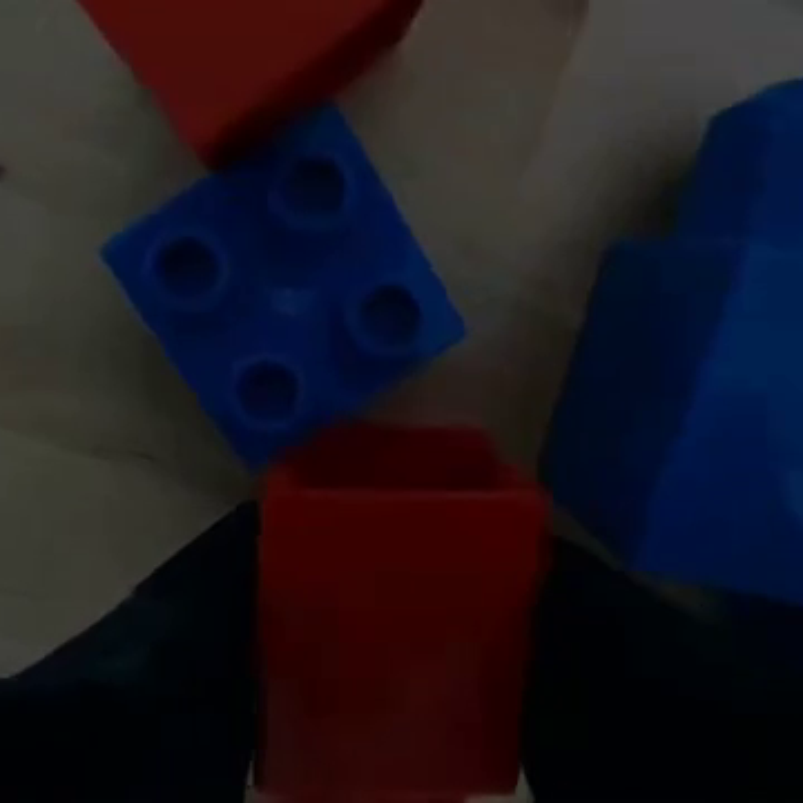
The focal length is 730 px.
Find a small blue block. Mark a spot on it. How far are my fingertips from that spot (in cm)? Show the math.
Where the fingertips would meet: at (382, 527), depth ≈ 10.9 cm
Small blue block: at (757, 415), depth ≈ 7.6 cm
Ahead = object depth - fingertip depth = 7.6 - 10.9 = -3.3 cm
Right of the fingertips ≈ 3.6 cm
Down from the fingertips ≈ -1.7 cm
Total distance = sqrt(ahead^2 + right^2 + down^2) = sqrt((-3.3)^2 + 3.6^2 + (-1.7)^2) = 5.2 cm
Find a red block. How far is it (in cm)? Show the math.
Location: (404, 543)
Opposite edges: (259, 612), (529, 615)
Size in pixels = sqrt((529 - 259)^2 + (615 - 612)^2) = 270 px
Actual size ≈ 3.0 cm
Distance = focal length * actual size / size in pixels = 730 * 3.0 / 270 = 8.1 cm
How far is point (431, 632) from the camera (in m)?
0.08
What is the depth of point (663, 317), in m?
0.08
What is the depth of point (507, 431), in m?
0.11
